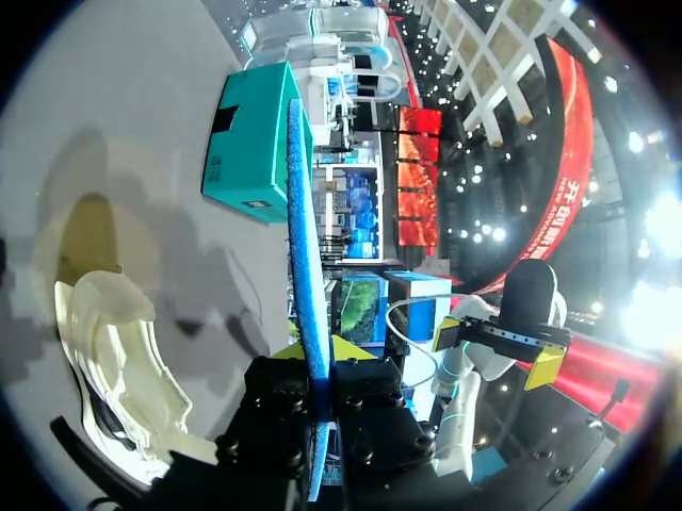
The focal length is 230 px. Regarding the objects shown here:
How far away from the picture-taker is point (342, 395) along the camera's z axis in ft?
0.225

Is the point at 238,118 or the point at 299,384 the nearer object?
the point at 299,384

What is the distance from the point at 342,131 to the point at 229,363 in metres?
6.312

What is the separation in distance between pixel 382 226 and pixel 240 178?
617.8 cm

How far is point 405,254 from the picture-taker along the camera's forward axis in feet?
20.611

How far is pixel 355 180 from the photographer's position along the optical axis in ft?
20.461

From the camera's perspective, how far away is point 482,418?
3.524 meters

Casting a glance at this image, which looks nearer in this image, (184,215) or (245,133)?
(184,215)

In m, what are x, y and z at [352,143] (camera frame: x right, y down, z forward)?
(0.547, -3.313, 6.100)

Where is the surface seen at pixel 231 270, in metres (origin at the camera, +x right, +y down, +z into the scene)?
(-0.231, 0.036, 0.474)

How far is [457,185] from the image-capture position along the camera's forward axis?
575.6cm

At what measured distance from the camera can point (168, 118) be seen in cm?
22.1

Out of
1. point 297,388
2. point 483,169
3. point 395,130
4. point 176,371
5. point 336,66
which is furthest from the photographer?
point 395,130

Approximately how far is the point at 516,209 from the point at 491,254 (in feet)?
4.197

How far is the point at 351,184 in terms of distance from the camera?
623.8 cm

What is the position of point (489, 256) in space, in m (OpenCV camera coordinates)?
(3.741, 0.026, 4.484)

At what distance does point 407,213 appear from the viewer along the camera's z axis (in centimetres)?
622.7

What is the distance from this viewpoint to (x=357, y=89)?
4.841 meters

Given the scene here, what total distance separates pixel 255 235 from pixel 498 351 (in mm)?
609

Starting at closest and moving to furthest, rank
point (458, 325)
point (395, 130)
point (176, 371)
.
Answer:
point (458, 325), point (176, 371), point (395, 130)

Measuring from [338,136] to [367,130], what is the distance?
1.055m

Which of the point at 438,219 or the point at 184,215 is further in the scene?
the point at 438,219

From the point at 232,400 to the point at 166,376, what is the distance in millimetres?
363
